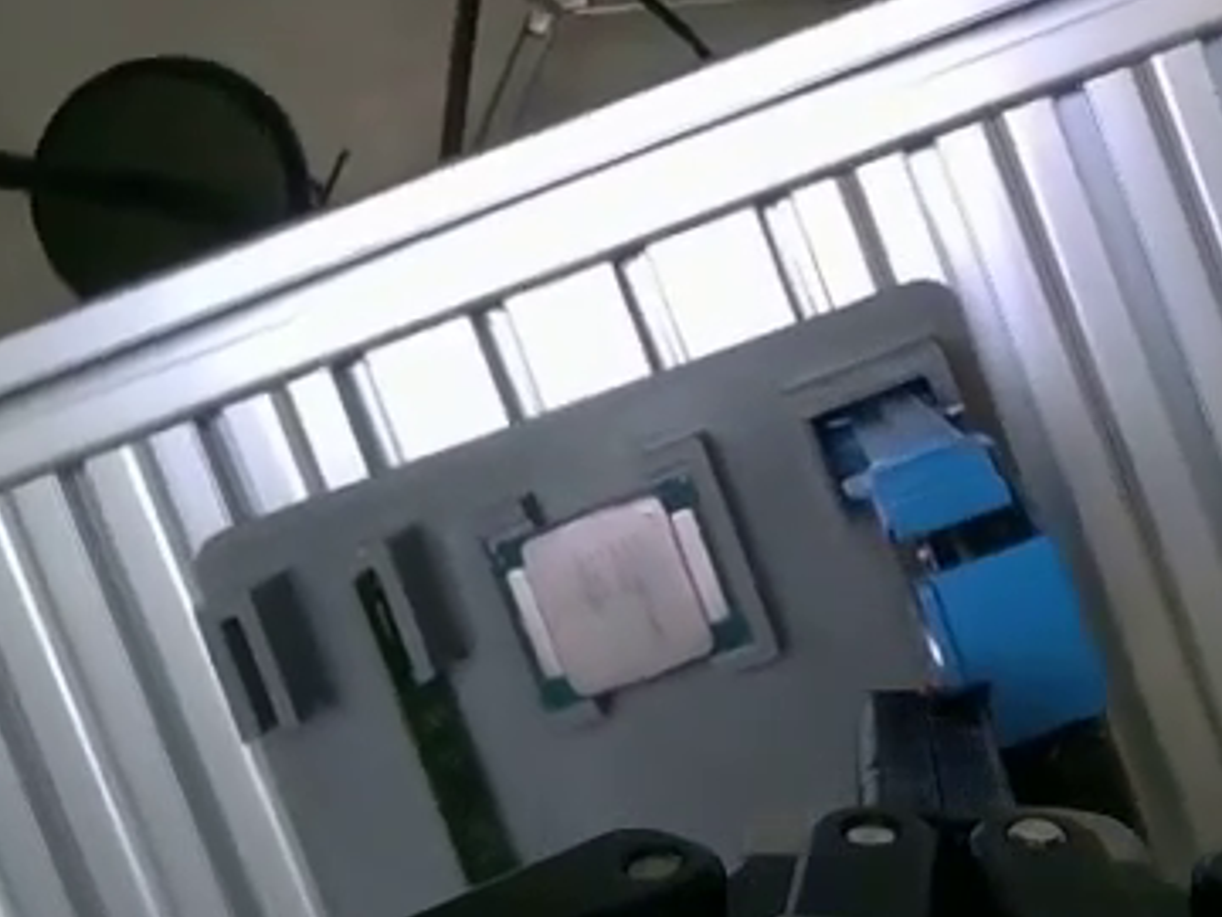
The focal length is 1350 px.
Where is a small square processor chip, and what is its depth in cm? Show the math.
Pixel: (626, 592)
Opposite edges: (523, 632), (714, 561)
Size in pixels = sqrt((714 - 523)^2 + (632 - 561)^2) = 204 px
Physical size ≈ 5.0 cm
Distance = focal length * physical size / size in pixels = 1350 * 5.0 / 204 = 33.1 cm
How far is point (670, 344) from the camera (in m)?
0.346
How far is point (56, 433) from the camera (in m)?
0.348
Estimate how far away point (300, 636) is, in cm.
33.2
